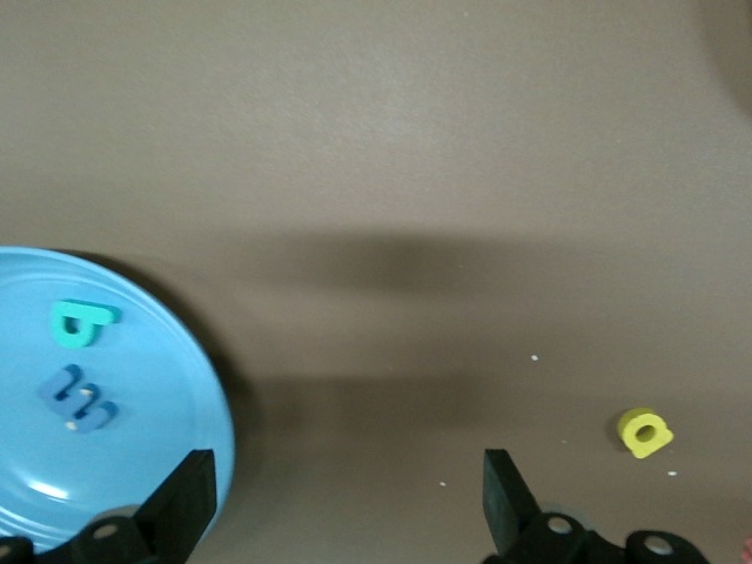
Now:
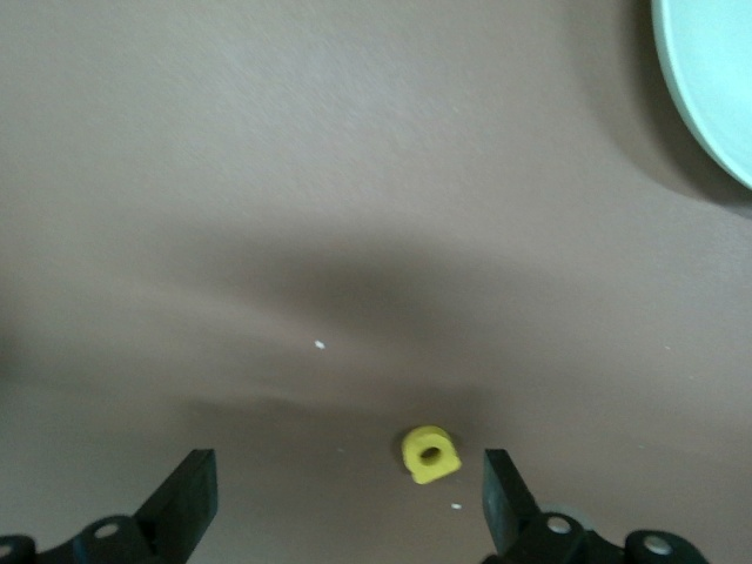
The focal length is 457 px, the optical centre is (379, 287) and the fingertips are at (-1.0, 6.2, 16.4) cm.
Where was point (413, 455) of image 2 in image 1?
[630, 434]
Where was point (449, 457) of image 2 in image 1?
[663, 432]
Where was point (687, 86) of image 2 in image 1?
out of view
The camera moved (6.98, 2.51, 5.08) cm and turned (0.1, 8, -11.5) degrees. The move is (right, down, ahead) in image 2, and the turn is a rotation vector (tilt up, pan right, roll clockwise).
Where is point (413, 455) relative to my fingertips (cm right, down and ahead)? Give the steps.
In image 1: (630, 434)
Lens distortion: small
Corrected for the turn = (630, 434) rotated by (-0.1, -8, 11.5) degrees = (521, 465)
Disparity in x = 521 - 413 = 108 px
Pixels from centre = 521 - 379 = 142 px
Depth = (focal length * move right - pixels from centre * move ahead) / disparity = (457 * 6.98 - 142 * 5.08) / 108 = (3189.86 - 721.36) / 108 = 2468.5 / 108 = 22.9 cm
Right of the camera = (x - centre x) * depth / focal length = (413 - 379) * 22.9 / 457 = 1.7 cm
Down from the camera = (y - centre y) * depth / focal length = (455 - 287) * 22.9 / 457 = 8.4 cm
Offset = (right, down, depth) - fingertips = (1.7, 8.4, 22.9) - (-1.0, 6.2, 16.4) = (2.7, 2.2, 6.5) cm
Is that point where the fingertips would close? no
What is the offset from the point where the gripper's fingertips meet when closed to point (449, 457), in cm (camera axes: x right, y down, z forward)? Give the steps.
In image 1: (663, 432)
Lens distortion: small
Corrected for the turn = (663, 432) rotated by (-0.1, -8, 11.5) degrees = (550, 467)
Disparity in x = 550 - 449 = 101 px
Pixels from centre = 550 - 379 = 171 px
Depth = (focal length * move right - pixels from centre * move ahead) / disparity = (457 * 6.98 - 171 * 5.08) / 101 = (3189.86 - 868.68) / 101 = 2321.18 / 101 = 23.0 cm
Right of the camera = (x - centre x) * depth / focal length = (449 - 379) * 23.0 / 457 = 3.5 cm
Down from the camera = (y - centre y) * depth / focal length = (457 - 287) * 23.0 / 457 = 8.6 cm
Offset = (right, down, depth) - fingertips = (3.5, 8.6, 23.0) - (-1.0, 6.2, 16.4) = (4.5, 2.4, 6.6) cm
Is that point where the fingertips would close? no
